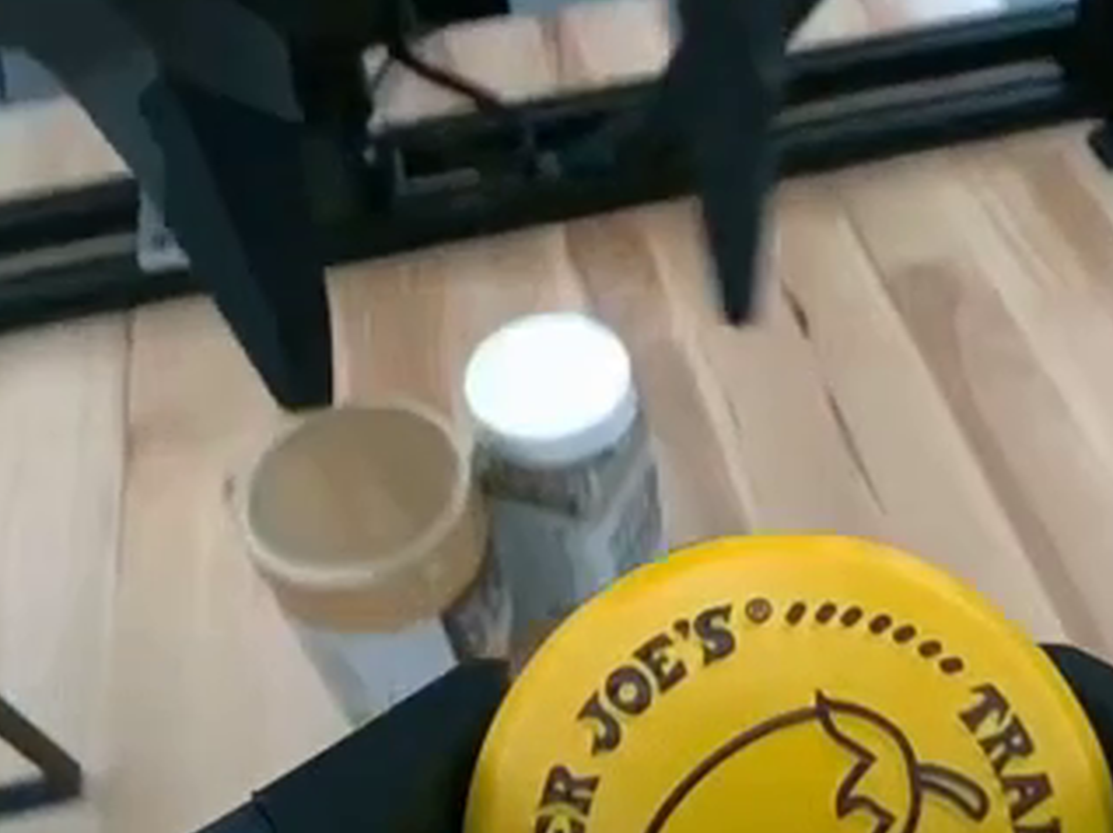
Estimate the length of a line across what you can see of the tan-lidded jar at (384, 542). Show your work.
Real size ≈ 5.3 cm
Edge pixels: (275, 597), (475, 497)
Apparent size = √((475 - 275)² + (597 - 497)²) = 224 px
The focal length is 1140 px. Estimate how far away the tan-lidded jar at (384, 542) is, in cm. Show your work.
Depth = focal length · real size / apparent size = 1140 · 5.3 / 224 = 27.0 cm
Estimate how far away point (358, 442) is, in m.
0.292
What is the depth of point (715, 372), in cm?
45.0
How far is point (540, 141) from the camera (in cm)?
52.1
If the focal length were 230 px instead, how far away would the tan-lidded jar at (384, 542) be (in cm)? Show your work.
Depth = focal length · real size / apparent size = 230 · 5.3 / 224 = 5.4 cm
